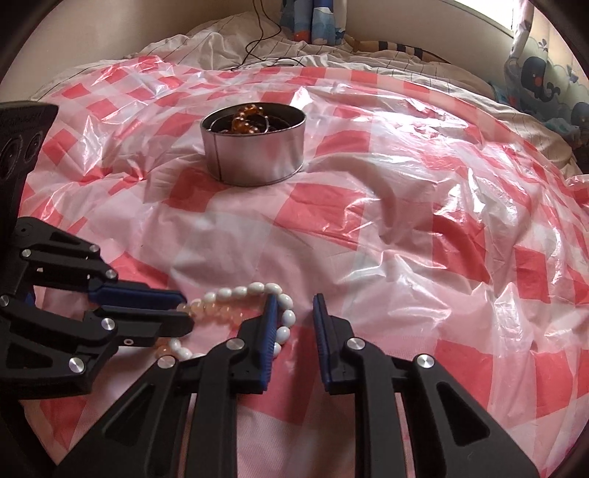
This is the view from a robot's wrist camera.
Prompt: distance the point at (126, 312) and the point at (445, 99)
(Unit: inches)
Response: Approx. 22.2 inches

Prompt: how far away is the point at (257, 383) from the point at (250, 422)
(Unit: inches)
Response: Approx. 1.3 inches

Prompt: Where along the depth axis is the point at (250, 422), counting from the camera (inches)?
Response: Approx. 3.0 inches

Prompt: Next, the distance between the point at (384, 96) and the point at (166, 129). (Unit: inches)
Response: Approx. 13.8 inches

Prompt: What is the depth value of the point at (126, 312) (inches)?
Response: Approx. 3.3 inches

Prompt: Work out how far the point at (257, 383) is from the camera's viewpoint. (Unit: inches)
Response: Approx. 2.6 inches

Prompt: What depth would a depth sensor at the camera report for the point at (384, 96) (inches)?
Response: Approx. 12.1 inches

